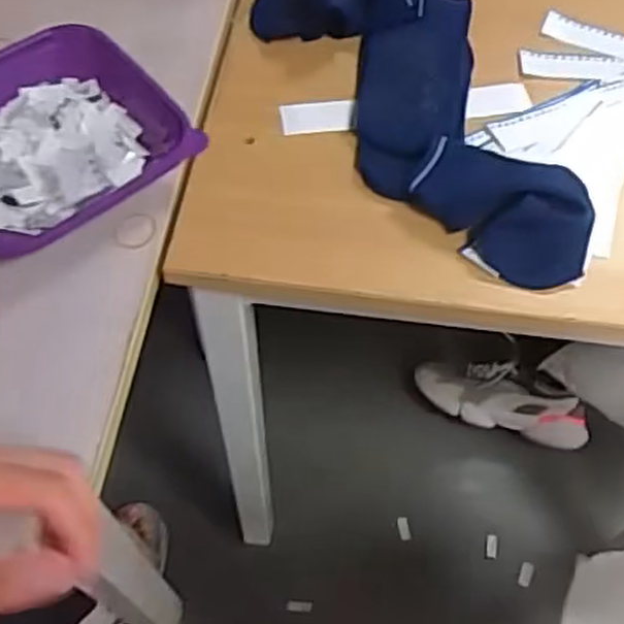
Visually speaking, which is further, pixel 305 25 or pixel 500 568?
pixel 500 568

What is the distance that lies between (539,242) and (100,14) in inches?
17.33

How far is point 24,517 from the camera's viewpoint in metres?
0.342

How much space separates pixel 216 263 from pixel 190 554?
809mm

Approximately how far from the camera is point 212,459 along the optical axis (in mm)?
1312

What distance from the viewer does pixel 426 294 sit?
0.573 m

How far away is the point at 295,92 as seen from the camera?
68.7cm

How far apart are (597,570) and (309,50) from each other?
0.542 m

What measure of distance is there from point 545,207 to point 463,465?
808 mm

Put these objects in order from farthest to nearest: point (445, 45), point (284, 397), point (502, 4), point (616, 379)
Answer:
point (284, 397) > point (616, 379) > point (502, 4) > point (445, 45)

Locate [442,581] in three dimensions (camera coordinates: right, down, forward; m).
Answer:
(0.203, 0.415, 1.233)

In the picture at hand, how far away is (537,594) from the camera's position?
120.1cm

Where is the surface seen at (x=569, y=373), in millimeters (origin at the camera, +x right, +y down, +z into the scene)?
(317, 76, 964)

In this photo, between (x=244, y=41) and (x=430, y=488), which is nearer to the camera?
(x=244, y=41)

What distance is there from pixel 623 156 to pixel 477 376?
68.4 cm

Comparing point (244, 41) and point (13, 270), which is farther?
point (244, 41)

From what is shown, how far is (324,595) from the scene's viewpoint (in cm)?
123.1

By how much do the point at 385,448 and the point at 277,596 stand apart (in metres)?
0.288

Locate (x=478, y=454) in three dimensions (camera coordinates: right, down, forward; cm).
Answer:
(27.4, 23.4, 130.5)

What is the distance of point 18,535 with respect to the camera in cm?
33.5

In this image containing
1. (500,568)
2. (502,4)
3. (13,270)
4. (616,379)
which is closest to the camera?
(13,270)

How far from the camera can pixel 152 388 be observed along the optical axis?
4.373ft

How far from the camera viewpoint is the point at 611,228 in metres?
0.610
